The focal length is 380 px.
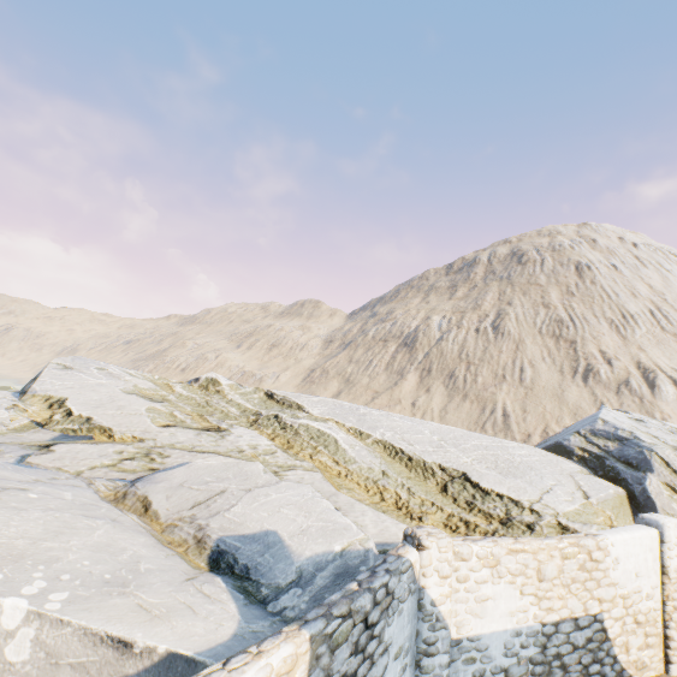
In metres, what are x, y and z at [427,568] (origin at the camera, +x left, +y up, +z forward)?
(-1.53, -3.94, 6.35)

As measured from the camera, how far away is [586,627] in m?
7.42

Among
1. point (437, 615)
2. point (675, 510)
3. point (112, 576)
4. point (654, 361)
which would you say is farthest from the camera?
point (654, 361)

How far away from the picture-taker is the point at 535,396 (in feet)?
141

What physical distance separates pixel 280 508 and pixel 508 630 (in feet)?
15.9

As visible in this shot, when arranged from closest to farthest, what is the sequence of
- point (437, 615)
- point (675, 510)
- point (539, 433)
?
point (437, 615)
point (675, 510)
point (539, 433)

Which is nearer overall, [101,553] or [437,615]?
[101,553]

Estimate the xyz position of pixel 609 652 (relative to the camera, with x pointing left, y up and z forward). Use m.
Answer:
(-5.66, -6.57, 7.52)

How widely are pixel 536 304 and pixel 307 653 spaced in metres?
64.4

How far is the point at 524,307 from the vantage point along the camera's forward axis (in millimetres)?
59691

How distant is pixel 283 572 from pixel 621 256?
270 feet

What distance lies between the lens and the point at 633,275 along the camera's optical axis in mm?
62071

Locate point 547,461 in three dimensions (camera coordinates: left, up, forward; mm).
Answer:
(-7844, -4607, 13869)

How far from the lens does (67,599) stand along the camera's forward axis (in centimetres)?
420

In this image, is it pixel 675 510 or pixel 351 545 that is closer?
pixel 351 545

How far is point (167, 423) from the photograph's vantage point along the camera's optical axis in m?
11.6

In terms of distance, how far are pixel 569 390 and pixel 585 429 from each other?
30.0m

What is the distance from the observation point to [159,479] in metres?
7.40

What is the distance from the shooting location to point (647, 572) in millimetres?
8138

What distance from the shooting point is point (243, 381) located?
220 feet

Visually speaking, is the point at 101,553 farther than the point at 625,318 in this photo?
No

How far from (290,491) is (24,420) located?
8.94m

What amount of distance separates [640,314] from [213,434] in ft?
202
